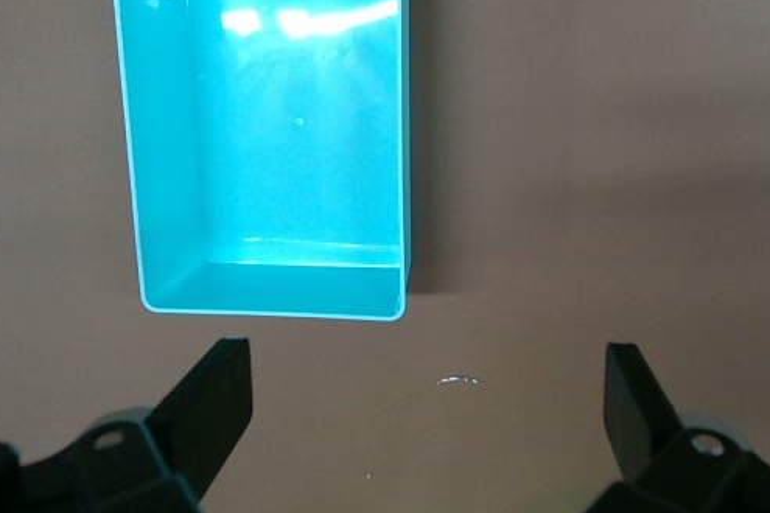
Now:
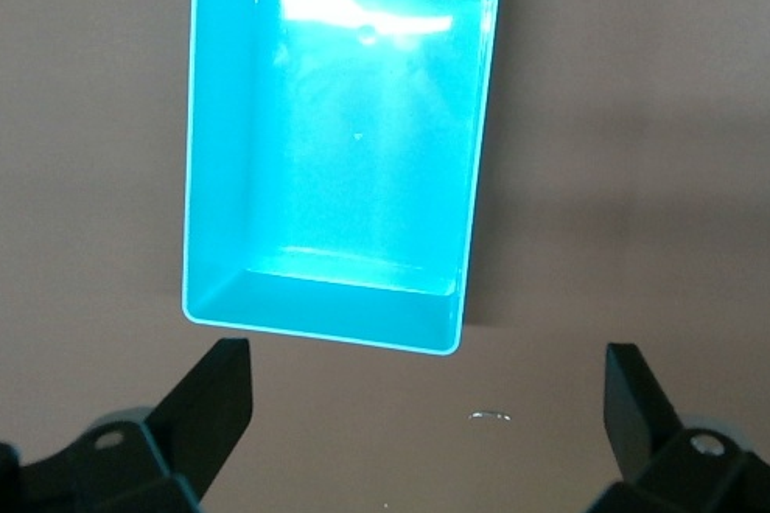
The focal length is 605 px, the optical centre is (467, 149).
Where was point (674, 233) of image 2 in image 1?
[612, 187]
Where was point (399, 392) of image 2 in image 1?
[366, 366]
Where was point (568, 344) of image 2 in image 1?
[523, 304]
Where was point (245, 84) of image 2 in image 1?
[184, 83]
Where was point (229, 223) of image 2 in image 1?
[183, 216]
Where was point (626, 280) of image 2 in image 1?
[571, 237]
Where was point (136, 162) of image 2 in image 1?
[92, 168]
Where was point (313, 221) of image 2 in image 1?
[265, 208]
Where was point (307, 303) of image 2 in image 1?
[263, 286]
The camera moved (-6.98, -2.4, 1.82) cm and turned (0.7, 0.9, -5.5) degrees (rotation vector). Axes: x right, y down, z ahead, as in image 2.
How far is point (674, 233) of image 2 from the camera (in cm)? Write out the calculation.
In image 1: (612, 187)
Lens distortion: small
Corrected for the turn = (612, 187) rotated by (-0.7, -0.9, 5.5) degrees = (597, 208)
Parallax in x = 597 − 674 = -77 px
Pixels from centre = 597 − 467 = 130 px
Depth = (focal length × move right − pixels from centre × move ahead) / parallax = (605 × (-6.98) − 130 × 1.82) / (-77) = (-4222.9 − 236.6) / (-77) = -4459.5 / (-77) = 57.9 cm
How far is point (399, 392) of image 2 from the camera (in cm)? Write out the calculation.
In image 1: (366, 366)
Lens distortion: small
Corrected for the turn = (366, 366) rotated by (-0.7, -0.9, 5.5) degrees = (335, 364)
Parallax in x = 335 − 399 = -64 px
Pixels from centre = 335 − 467 = -132 px
Depth = (focal length × move right − pixels from centre × move ahead) / parallax = (605 × (-6.98) − (-132) × 1.82) / (-64) = (-4222.9 − (-240.24)) / (-64) = -3982.66 / (-64) = 62.2 cm
